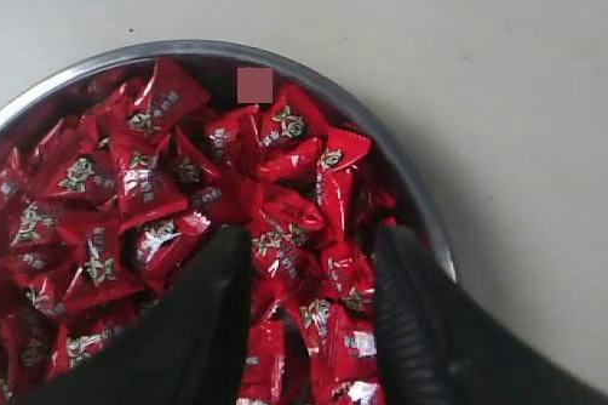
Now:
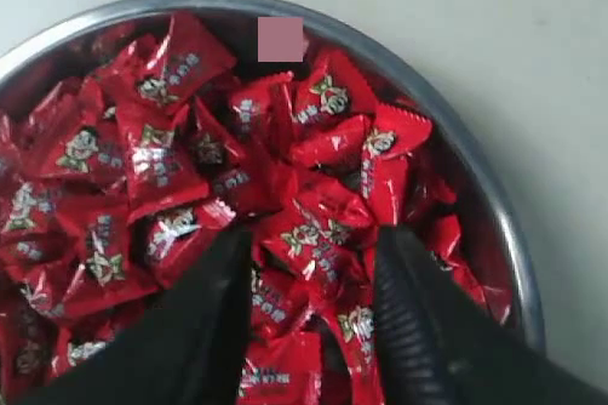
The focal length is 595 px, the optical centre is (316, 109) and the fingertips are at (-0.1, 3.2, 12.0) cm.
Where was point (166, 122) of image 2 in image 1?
[151, 149]
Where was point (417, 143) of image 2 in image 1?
[359, 158]
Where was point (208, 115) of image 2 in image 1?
[187, 142]
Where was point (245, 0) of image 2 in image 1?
[216, 47]
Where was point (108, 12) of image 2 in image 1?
[102, 60]
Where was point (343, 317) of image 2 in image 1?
[303, 308]
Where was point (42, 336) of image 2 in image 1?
[45, 334]
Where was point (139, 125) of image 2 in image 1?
[129, 152]
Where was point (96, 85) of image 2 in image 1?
[92, 120]
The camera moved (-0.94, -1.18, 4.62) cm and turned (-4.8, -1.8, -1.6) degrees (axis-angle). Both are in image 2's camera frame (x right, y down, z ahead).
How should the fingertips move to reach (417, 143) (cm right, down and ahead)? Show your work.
In image 1: (359, 158)
Lens distortion: small
With the camera's turn undone = (359, 158) rotated by (4.8, 1.8, 1.6) degrees = (377, 110)
Disparity in x = 377 − 417 = -40 px
Pixels from centre = 377 − 316 = 61 px
Depth = (focal length × move right − pixels from centre × move ahead) / disparity = (595 × (-0.94) − 61 × 4.62) / (-40) = (-559.3 − 281.82) / (-40) = -841.12 / (-40) = 21.0 cm
Right of the camera = (x − centre x) × depth / focal length = (417 − 316) × 21.0 / 595 = 3.6 cm
Down from the camera = (y − centre y) × depth / focal length = (143 − 109) × 21.0 / 595 = 1.2 cm
Offset = (right, down, depth) − fingertips = (3.6, 1.2, 21.0) − (-0.1, 3.2, 12.0) = (3.7, -2.0, 9.0) cm
Between the fingers? no
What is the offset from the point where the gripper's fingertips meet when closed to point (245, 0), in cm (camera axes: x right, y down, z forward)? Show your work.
In image 1: (216, 47)
Lens distortion: small
With the camera's turn undone = (216, 47) rotated by (4.8, 1.8, 1.6) degrees = (236, -6)
Disparity in x = 236 − 245 = -9 px, too small to triangulate
Depth by eye ≈ 21.8 cm
Right of the camera = (x − centre x) × depth / focal length = (245 − 316) × 21.8 / 595 = -2.6 cm
Down from the camera = (y − centre y) × depth / focal length = (0 − 109) × 21.8 / 595 = -4.0 cm
Offset = (right, down, depth) − fingertips = (-2.6, -4.0, 21.8) − (-0.1, 3.2, 12.0) = (-2.5, -7.2, 9.8) cm
Between the fingers? no
